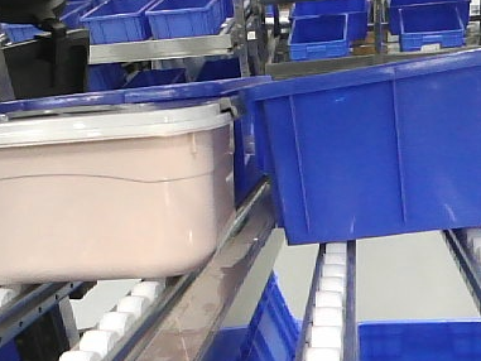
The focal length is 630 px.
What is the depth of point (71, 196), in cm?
54.3
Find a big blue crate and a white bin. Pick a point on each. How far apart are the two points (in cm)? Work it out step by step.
Big blue crate: pixel (477, 129), depth ≈ 60.1 cm
White bin: pixel (75, 191), depth ≈ 54.0 cm
Gap in the image plane ≈ 37.0 cm
Depth gap = 60.1 − 54.0 = 6.1 cm
Straight-line distance = √(gap in the image plane² + depth gap²) = √(37.0² + 6.1²) = 37.5 cm
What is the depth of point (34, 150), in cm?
52.5
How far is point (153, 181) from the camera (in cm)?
53.3
